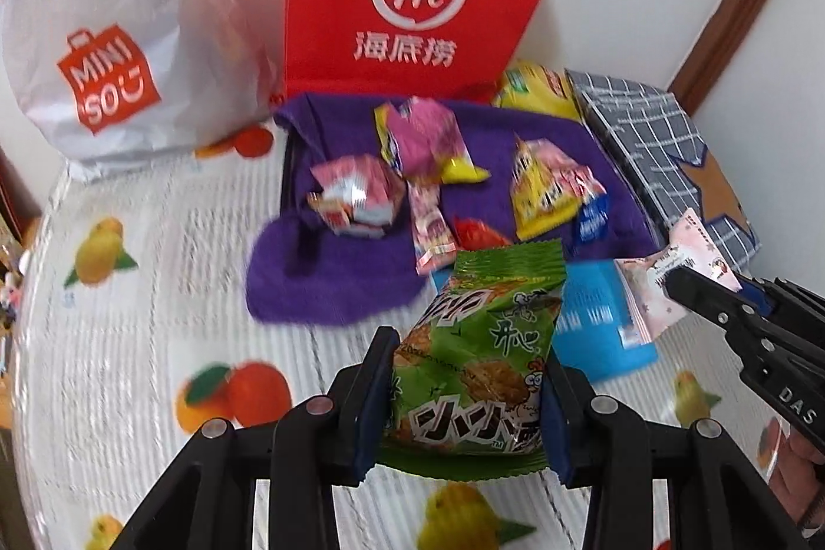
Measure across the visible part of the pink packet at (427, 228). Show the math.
Physical span: about 2.7 cm
Opposite edges: (412, 230), (447, 226)
Span in the image = sqrt((447 - 412)^2 + (230 - 226)^2) = 35 px
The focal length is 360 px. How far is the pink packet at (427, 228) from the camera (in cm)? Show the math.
Depth = focal length * physical span / span in the image = 360 * 2.7 / 35 = 27.8 cm
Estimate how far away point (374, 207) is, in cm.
23.3
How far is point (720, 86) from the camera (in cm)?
52.1
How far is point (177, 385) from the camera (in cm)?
16.7
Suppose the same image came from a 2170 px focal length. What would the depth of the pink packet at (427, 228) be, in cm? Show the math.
Depth = focal length * physical span / span in the image = 2170 * 2.7 / 35 = 167.4 cm
